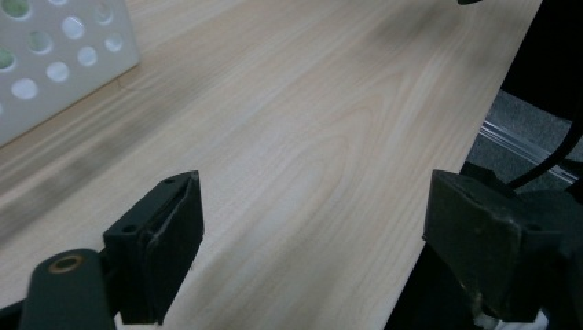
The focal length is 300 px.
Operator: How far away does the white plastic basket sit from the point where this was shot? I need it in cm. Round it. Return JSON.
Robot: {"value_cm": 13}
